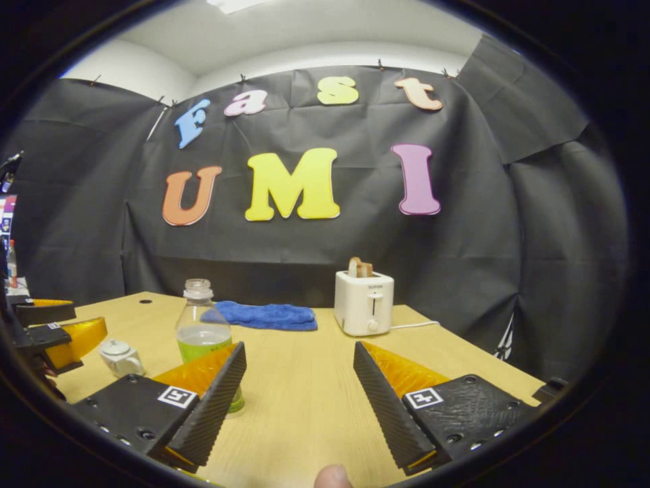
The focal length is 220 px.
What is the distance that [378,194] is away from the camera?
0.74 m

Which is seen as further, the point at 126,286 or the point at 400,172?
the point at 126,286

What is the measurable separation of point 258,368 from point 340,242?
1.726 feet

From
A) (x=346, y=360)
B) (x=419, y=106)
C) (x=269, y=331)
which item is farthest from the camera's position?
(x=419, y=106)

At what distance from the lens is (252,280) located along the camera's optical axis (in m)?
0.77

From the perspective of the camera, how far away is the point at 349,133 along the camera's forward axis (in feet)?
2.67

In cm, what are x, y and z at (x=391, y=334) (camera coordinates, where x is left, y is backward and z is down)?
(-17.8, -49.8, 26.2)

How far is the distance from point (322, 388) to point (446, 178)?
2.744ft

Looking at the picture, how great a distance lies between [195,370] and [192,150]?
48.26 inches

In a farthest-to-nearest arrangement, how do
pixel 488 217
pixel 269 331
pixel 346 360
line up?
pixel 488 217
pixel 269 331
pixel 346 360

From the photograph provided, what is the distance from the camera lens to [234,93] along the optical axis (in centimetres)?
97.0

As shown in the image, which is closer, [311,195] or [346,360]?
[346,360]

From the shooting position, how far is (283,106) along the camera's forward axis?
35.32 inches

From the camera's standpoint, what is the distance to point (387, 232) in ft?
2.38

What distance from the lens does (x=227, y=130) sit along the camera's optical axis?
899mm

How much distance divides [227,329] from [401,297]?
672 mm

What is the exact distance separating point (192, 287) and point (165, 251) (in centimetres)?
87.7

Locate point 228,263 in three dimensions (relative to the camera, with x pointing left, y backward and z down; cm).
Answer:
(37.2, -77.5, 8.7)

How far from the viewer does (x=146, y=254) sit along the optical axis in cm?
83.2

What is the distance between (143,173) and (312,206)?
113.2 cm

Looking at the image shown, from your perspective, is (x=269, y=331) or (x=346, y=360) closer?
(x=346, y=360)

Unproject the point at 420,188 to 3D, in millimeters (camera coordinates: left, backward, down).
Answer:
(-347, -709, -228)

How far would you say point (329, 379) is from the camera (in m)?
0.30
